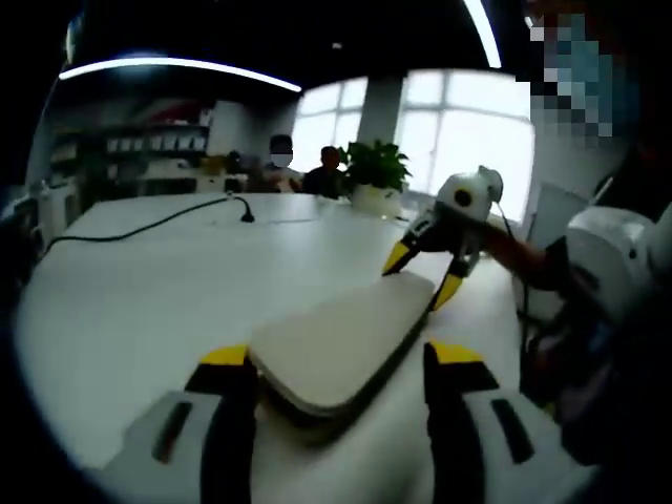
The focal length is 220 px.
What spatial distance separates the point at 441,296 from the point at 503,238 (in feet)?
0.551

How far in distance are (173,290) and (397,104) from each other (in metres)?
3.071

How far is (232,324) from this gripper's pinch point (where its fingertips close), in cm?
10.7

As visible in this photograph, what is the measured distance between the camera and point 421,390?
13.5cm

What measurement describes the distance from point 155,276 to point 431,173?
102.78 inches

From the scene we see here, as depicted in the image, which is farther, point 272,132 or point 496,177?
point 272,132

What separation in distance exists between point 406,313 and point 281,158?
1.745 meters

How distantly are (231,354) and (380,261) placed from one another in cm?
33.8

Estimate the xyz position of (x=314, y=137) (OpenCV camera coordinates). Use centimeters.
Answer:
(-47.4, -191.4, 337.5)

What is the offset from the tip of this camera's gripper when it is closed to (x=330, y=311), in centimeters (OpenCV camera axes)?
(-0.6, -0.7, 2.7)

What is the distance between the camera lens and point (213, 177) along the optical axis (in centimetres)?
225.8

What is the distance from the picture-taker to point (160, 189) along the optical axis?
2375mm

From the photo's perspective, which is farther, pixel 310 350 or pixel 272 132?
pixel 272 132

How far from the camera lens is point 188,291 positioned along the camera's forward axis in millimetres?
194

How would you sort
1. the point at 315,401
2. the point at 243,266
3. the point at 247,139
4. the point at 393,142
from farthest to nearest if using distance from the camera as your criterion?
the point at 247,139 → the point at 393,142 → the point at 243,266 → the point at 315,401

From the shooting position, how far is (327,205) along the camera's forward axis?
1045mm

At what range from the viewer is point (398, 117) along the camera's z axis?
7.879 ft

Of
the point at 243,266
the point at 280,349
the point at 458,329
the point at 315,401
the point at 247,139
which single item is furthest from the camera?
the point at 247,139

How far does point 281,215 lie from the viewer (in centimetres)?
64.3

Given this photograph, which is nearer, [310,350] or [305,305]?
[310,350]

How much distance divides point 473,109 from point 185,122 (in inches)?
189.76

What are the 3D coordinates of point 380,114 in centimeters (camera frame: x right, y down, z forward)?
(52.0, -183.0, 255.9)

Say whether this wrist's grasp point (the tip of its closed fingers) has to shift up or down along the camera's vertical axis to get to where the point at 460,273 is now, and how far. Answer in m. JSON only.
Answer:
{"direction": "up", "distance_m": 0.023}

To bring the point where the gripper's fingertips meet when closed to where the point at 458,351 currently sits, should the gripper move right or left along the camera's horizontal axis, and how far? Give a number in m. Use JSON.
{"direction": "right", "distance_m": 0.060}

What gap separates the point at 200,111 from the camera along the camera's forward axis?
3092 millimetres

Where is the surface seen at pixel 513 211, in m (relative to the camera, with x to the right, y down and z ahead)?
(1.771, -0.393, 1.735)

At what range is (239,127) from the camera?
3834 millimetres
